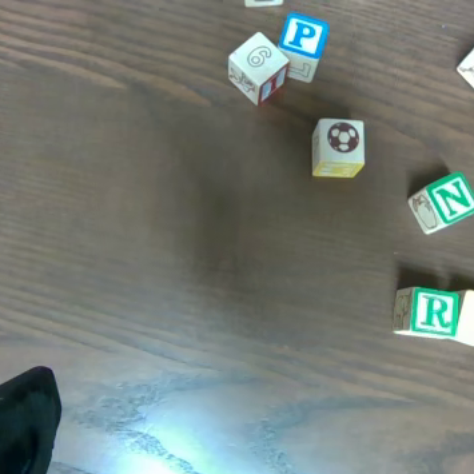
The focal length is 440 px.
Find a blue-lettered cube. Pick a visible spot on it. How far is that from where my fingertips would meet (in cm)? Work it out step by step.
Where the fingertips would meet: pixel (264, 394), depth ≈ 9.5 cm
Blue-lettered cube: pixel (306, 31), depth ≈ 29.6 cm
Forward = object depth - fingertip depth = 29.6 - 9.5 = 20.1 cm
Right of the fingertips ≈ 2.7 cm
Down from the fingertips ≈ -17.7 cm
Straight-line distance = √(forward² + right² + down²) = √(20.1² + 2.7² + (-17.7)²) = 26.9 cm
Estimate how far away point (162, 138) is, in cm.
30.5
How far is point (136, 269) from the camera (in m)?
0.29
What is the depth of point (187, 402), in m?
0.27
